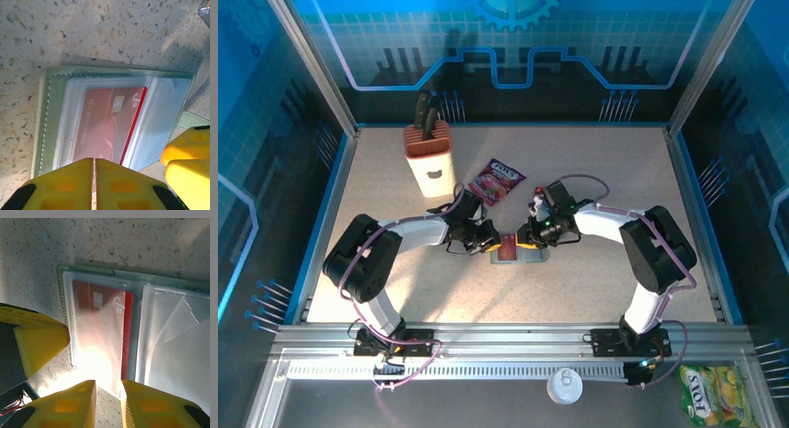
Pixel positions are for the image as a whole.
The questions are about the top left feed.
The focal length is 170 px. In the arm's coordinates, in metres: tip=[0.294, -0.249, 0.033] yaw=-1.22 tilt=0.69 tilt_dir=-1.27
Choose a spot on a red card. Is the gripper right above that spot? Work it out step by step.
Red card: at (105, 127)
Spot straight below the gripper: (75, 149)
Error right in the picture ≈ 0.022 m
Error up in the picture ≈ 0.008 m
Picture right, in the arm's axes = (cos(yaw), sin(yaw)) = (cos(-1.22), sin(-1.22)) = (0.344, -0.939)
Picture up, in the arm's axes = (-sin(yaw), cos(yaw)) = (0.939, 0.344)
Move = error right × picture right + error up × picture up = 0.022 × (0.344, -0.939) + 0.008 × (0.939, 0.344) = (0.015, -0.018) m
Goal = tip + move = (0.294, -0.249) + (0.015, -0.018) = (0.309, -0.267) m
Distance to move = √(0.015² + (-0.018)²) = 0.023 m
Lined up (within 0.02 m)? 0.023 ≥ 0.02, so no
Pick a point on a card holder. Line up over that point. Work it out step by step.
Card holder: at (49, 113)
Spot straight below the gripper: (75, 149)
Error right in the picture ≈ -0.013 m
Error up in the picture ≈ 0.029 m
Picture right, in the arm's axes = (cos(yaw), sin(yaw)) = (cos(-1.22), sin(-1.22)) = (0.344, -0.939)
Picture up, in the arm's axes = (-sin(yaw), cos(yaw)) = (0.939, 0.344)
Move = error right × picture right + error up × picture up = -0.013 × (0.344, -0.939) + 0.029 × (0.939, 0.344) = (0.023, 0.022) m
Goal = tip + move = (0.294, -0.249) + (0.023, 0.022) = (0.317, -0.227) m
Distance to move = √(0.023² + 0.022²) = 0.032 m
Lined up before the move (within 0.02 m)? 0.032 ≥ 0.02, so no
